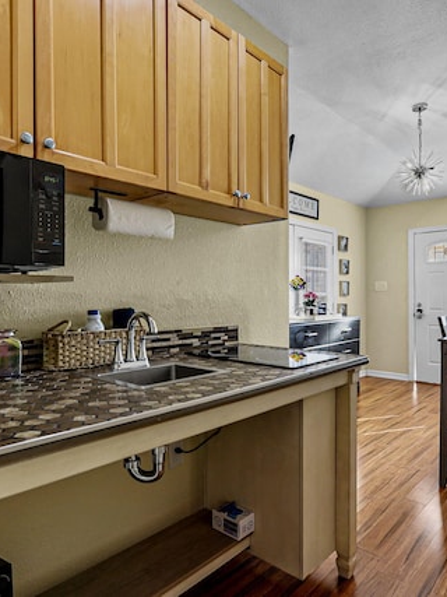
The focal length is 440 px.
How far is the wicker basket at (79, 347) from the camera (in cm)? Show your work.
Edges: (42, 349), (123, 347)
Real size ≈ 28.2 cm
Apparent size = √((123 − 42)² + (349 − 347)²) = 81 px
Distance = focal length × real size ÷ apparent size = 440 × 28.2 ÷ 81 = 153.2 cm
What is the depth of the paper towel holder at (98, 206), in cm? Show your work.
Edges: (92, 194), (126, 194)
Real size ≈ 12.5 cm
Apparent size = 126 − 92 = 34 px
Distance = focal length × real size ÷ apparent size = 440 × 12.5 ÷ 34 = 161.8 cm
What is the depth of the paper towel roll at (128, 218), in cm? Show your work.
Edges: (91, 212), (175, 229)
Real size ≈ 31.3 cm
Apparent size = √((175 − 91)² + (229 − 212)²) = 86 px
Distance = focal length × real size ÷ apparent size = 440 × 31.3 ÷ 86 = 160.1 cm
